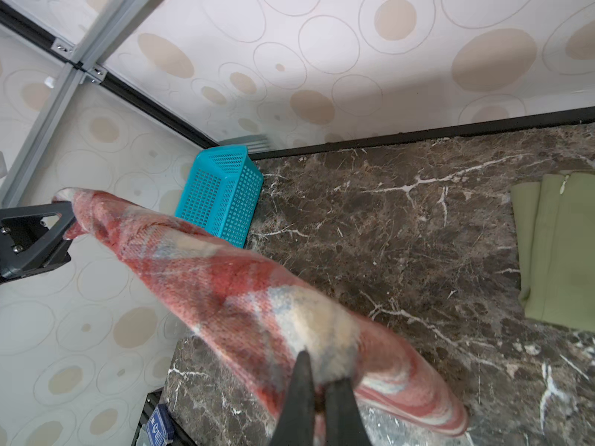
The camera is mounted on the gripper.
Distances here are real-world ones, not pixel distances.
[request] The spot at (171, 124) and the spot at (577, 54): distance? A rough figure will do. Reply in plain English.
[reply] It comes to 87 centimetres.
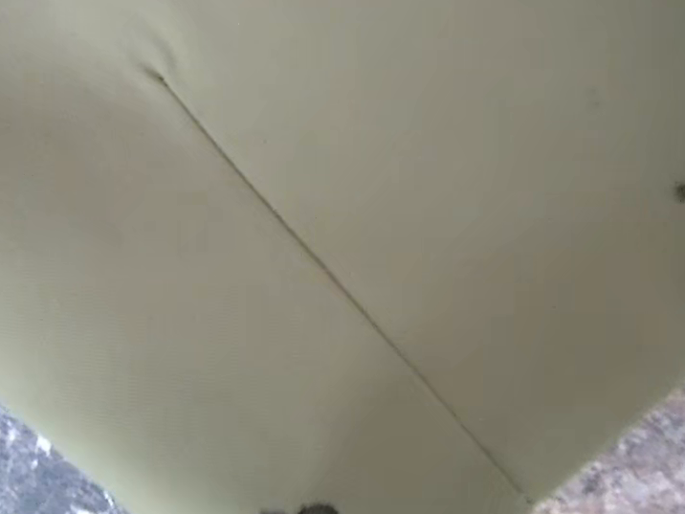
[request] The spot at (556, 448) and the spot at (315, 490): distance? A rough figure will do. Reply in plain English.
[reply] It comes to 5 centimetres.
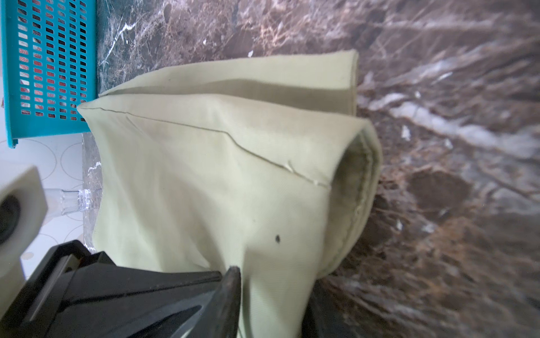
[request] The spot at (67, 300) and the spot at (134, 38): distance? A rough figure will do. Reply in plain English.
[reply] It comes to 27 centimetres.
